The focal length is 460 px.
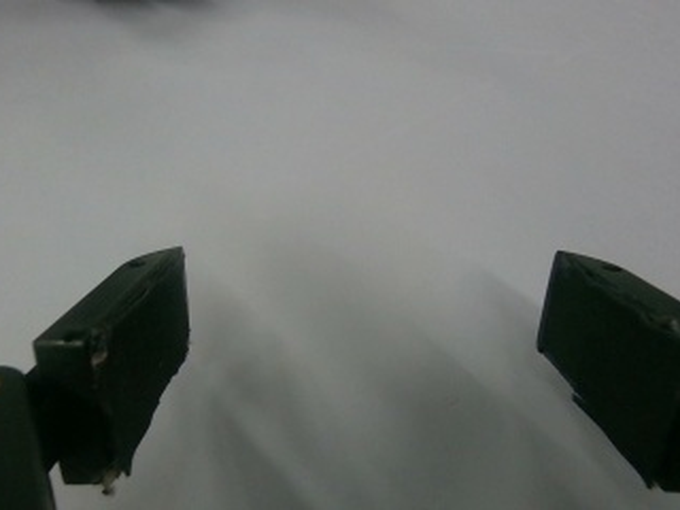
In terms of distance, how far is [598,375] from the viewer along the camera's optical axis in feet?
0.267

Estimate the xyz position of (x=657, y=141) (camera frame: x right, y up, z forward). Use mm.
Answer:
(122, 44, 183)

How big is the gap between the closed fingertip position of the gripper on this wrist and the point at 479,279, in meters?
0.046

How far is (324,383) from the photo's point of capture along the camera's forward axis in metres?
0.117

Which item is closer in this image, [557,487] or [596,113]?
[557,487]

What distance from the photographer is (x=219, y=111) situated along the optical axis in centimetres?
17.6

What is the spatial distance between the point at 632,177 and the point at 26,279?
202 mm

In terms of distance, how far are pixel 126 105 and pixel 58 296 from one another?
8.6cm

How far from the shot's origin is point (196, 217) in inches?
5.69

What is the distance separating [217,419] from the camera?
10.9cm

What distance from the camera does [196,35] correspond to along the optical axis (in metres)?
0.207

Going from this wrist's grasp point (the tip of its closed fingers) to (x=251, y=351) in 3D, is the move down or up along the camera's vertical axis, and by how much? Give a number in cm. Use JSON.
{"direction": "down", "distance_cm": 1.9}

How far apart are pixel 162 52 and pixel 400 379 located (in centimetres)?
17.1

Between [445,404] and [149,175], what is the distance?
118 mm

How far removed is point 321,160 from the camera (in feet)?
0.538

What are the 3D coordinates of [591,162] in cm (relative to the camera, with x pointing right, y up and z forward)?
(9.2, 3.4, 17.3)

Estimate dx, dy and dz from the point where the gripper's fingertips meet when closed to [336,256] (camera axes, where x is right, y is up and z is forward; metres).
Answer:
(-0.004, 0.006, 0.028)

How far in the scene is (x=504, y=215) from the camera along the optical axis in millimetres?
155

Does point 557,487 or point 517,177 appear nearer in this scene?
point 557,487

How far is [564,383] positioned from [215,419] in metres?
0.089

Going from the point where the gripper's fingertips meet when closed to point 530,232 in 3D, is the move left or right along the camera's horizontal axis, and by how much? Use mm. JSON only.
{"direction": "right", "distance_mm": 57}

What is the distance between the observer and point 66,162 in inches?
6.11

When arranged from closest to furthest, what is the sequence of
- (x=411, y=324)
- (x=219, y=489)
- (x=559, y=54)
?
1. (x=219, y=489)
2. (x=411, y=324)
3. (x=559, y=54)

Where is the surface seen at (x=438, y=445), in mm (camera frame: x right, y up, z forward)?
(23, -45, 110)

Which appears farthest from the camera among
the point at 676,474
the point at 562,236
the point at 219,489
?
the point at 562,236

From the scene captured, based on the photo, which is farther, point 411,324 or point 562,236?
point 562,236

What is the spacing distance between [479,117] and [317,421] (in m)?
0.133
